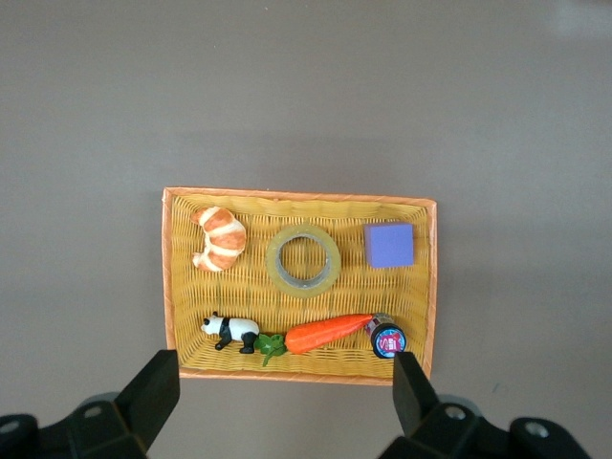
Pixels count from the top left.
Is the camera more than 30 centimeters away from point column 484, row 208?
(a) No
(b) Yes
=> b
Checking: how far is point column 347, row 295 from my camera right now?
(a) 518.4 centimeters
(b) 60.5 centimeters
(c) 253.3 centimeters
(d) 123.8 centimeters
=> b
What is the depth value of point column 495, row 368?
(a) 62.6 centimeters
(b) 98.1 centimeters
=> a
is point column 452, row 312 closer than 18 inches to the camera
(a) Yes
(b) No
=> b
